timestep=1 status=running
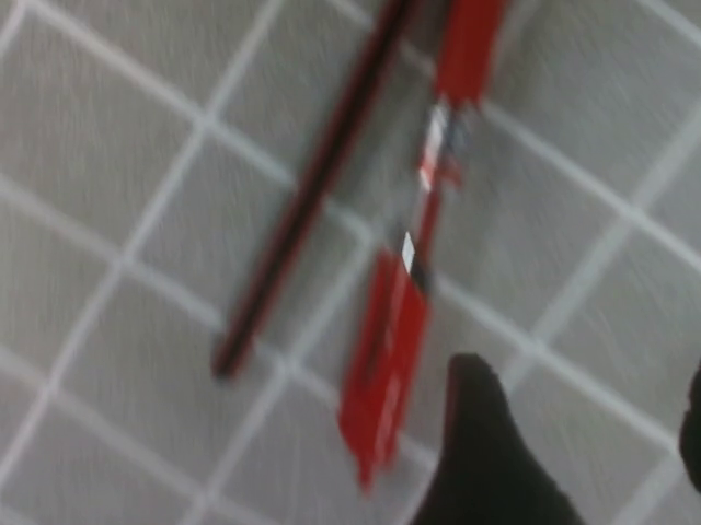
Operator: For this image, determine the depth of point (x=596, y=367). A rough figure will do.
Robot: 0.18 meters.
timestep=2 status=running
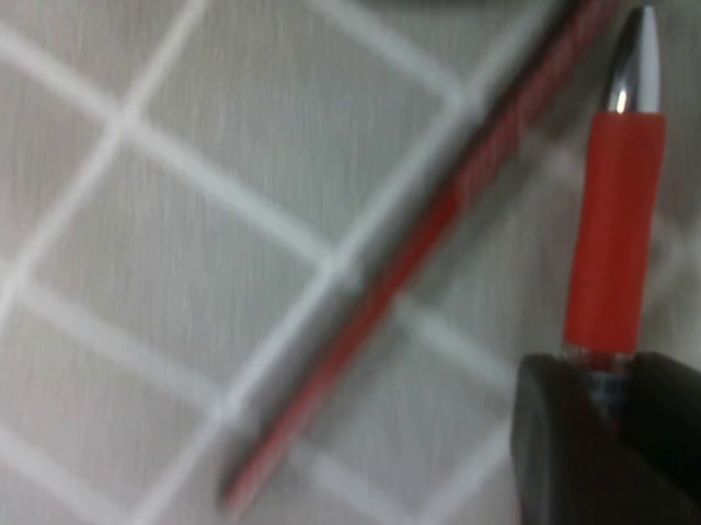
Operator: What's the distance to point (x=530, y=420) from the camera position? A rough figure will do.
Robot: 0.11 meters.
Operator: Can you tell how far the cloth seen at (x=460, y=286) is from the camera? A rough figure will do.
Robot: 0.14 meters.
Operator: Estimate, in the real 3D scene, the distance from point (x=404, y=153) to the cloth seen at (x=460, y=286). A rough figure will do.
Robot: 0.03 meters.
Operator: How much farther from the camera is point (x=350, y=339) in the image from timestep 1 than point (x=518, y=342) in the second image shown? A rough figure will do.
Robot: 0.04 meters.
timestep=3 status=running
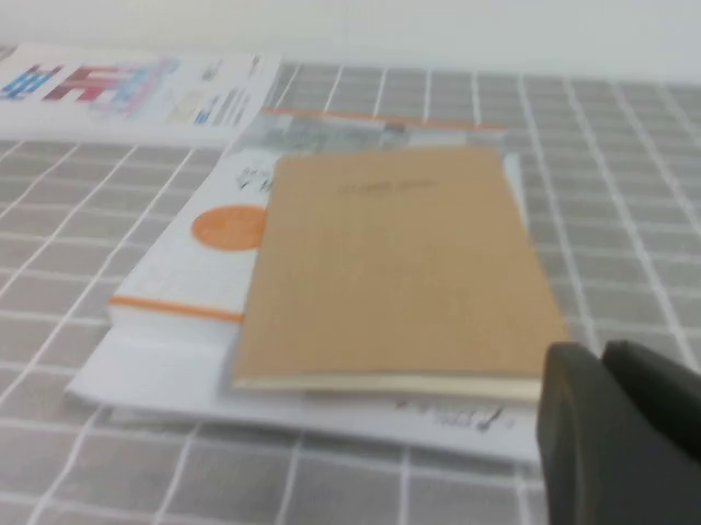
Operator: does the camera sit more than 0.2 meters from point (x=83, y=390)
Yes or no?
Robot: Yes.
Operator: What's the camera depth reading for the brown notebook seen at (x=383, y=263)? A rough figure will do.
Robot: 0.34 meters.
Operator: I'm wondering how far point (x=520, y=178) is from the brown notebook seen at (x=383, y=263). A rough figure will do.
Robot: 0.20 meters.
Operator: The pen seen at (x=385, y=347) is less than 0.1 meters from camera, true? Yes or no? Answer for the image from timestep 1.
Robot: No.
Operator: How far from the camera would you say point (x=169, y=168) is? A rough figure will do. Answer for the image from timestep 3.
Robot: 0.54 meters.
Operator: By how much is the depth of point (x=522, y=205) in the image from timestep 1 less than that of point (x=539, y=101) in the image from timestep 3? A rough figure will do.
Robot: 0.50 meters.
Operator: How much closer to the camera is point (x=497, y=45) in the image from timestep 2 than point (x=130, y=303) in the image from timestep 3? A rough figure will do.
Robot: 0.20 meters.
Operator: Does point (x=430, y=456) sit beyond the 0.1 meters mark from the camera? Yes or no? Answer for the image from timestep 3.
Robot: Yes.
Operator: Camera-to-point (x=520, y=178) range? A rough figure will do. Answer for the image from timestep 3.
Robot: 0.49 meters.
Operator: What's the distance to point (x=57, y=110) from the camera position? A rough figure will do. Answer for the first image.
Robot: 0.17 meters.
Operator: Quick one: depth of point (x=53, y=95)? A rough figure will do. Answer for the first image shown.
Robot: 0.17 meters.
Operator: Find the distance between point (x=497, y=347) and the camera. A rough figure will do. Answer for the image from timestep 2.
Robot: 0.14 meters.
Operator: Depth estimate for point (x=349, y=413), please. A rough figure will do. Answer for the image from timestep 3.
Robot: 0.30 meters.
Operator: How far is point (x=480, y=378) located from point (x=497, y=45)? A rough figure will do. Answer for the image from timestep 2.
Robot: 0.07 meters.
